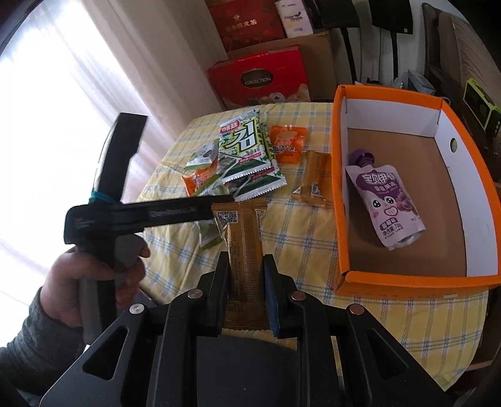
Input: Measure the width of the small orange pack at pixel (x=287, y=139) from the image. I need it in centimetres. Say it as you would aloud.
Output: Five centimetres
Input: Is the purple jelly pouch nearer to the camera than the small orange pack at pixel (x=287, y=139), or the other way round?
Output: The purple jelly pouch
Input: What distance separates the yellow checked cloth from the camera? I need it in centimetres. Say it as you would aloud.
Output: Twenty-one centimetres
